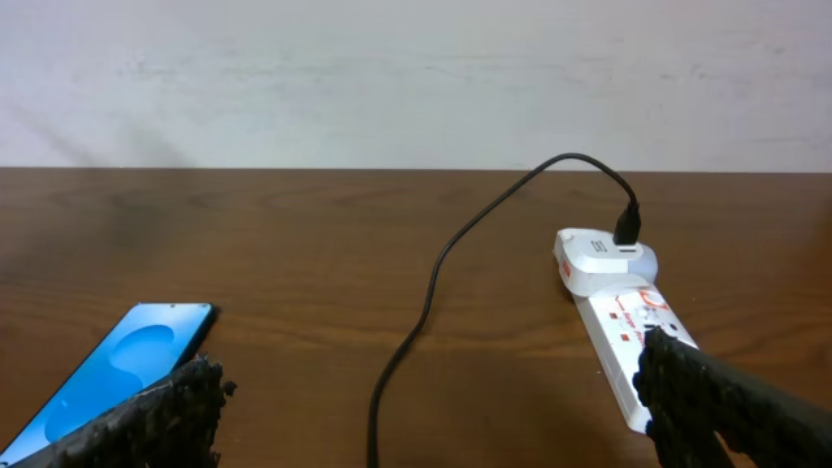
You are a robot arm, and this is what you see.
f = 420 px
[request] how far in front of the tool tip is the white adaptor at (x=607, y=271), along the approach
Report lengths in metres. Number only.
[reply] 0.212
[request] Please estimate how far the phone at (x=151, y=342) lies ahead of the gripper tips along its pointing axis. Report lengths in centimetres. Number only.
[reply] 18.7
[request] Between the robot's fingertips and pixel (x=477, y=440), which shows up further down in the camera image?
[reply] pixel (x=477, y=440)
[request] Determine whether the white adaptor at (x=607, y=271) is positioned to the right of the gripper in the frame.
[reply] yes
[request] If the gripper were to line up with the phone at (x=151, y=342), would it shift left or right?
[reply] left
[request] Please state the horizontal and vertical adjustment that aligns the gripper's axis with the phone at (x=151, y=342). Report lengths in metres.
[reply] left 0.204 and down 0.142
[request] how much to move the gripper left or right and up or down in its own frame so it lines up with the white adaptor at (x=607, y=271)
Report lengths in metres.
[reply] right 0.150 and down 0.090
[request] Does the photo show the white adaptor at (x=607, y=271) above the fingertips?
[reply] yes
